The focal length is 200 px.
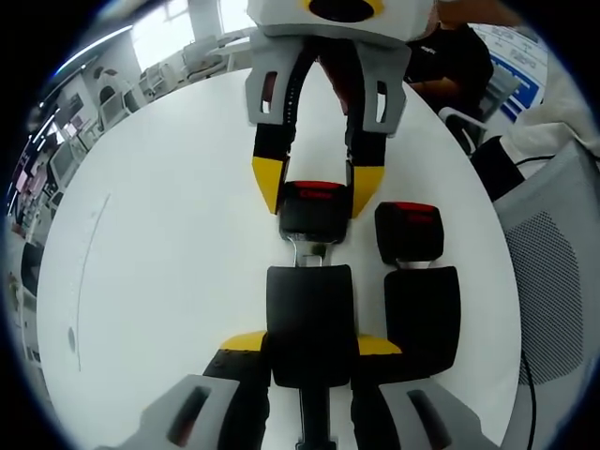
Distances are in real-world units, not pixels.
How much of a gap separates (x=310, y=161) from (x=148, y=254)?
0.606 ft

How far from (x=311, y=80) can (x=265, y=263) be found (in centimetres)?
36.2

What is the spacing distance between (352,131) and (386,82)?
0.137 feet

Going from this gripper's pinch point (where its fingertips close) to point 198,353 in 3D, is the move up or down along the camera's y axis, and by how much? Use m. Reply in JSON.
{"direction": "down", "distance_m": 0.025}

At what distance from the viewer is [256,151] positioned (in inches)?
4.56

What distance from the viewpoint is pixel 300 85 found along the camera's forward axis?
10.0 cm

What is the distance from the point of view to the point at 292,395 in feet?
0.340

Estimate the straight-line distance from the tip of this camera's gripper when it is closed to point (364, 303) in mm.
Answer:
41

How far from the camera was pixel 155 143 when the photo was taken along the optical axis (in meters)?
0.228

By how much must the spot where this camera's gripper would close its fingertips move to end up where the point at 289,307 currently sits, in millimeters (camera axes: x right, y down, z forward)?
(-13, -24, -20)

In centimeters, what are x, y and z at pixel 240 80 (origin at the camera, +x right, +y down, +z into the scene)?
(-14.9, -35.4, 31.8)

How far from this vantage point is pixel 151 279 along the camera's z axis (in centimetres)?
13.4

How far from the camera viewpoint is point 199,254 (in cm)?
14.5

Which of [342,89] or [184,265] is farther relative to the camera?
[184,265]

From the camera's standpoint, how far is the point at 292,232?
133mm

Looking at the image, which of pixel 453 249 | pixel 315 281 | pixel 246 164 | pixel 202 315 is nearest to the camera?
pixel 315 281

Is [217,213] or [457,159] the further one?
[457,159]

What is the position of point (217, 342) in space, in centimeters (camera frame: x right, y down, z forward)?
(-6.4, 7.3, 11.6)

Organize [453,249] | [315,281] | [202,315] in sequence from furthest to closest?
[453,249]
[202,315]
[315,281]

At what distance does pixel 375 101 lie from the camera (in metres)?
0.095

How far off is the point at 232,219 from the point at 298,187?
0.063m

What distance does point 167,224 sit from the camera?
15.8cm

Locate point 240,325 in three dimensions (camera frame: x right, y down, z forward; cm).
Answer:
(-4.6, 6.0, 12.3)

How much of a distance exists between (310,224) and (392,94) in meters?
0.103

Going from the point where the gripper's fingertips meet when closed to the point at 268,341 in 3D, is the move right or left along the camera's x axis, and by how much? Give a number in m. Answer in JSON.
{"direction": "left", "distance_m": 0.023}

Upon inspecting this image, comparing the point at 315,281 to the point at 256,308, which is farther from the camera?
the point at 256,308

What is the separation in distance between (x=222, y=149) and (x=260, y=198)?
0.096 metres
